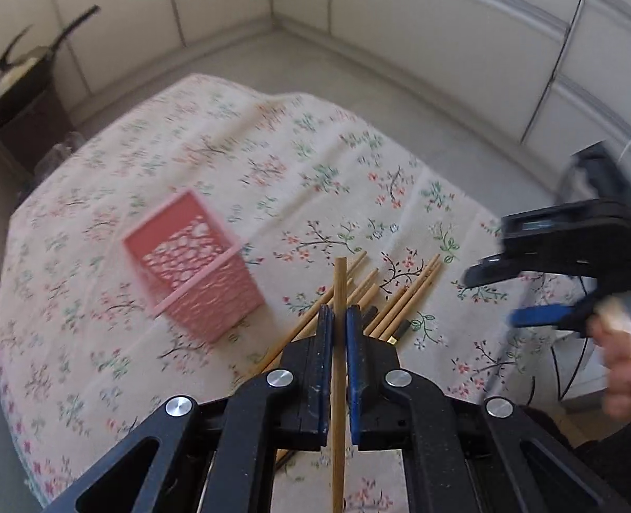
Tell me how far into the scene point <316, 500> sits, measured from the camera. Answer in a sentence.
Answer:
The estimated depth of point <316, 500> from the camera is 20.6 centimeters.
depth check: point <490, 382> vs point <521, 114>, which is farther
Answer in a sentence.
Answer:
Out of point <490, 382> and point <521, 114>, the one further from the camera is point <521, 114>.
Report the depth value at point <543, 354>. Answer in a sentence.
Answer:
In camera coordinates, point <543, 354> has a depth of 25.0 centimeters.
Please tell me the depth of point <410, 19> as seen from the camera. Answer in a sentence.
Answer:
From the viewpoint of this photo, point <410, 19> is 65.2 centimeters away.
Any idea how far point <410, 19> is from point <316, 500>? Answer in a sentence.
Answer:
The real-world distance between point <410, 19> and point <316, 500> is approximately 96.0 centimeters.
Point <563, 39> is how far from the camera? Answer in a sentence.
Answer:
The camera sees point <563, 39> at a depth of 37.7 centimeters.
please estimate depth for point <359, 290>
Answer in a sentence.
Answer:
From where the picture was taken, point <359, 290> is about 29.0 centimeters away.
